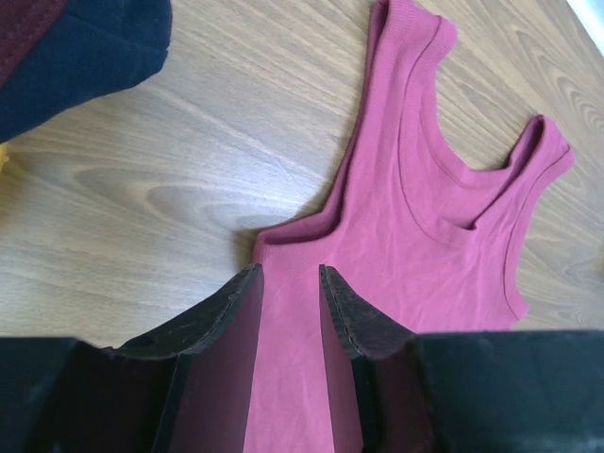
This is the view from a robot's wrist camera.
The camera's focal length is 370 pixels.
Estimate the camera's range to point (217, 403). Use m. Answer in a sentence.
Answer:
The distance between the lens and point (217, 403) is 0.077 m.
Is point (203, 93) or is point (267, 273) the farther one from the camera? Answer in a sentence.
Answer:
Of the two, point (203, 93) and point (267, 273), the farther is point (267, 273).
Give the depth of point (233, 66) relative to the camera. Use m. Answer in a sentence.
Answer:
The image puts point (233, 66) at a depth of 0.216 m.
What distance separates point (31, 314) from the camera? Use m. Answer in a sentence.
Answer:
The distance from the camera to point (31, 314) is 0.192 m.
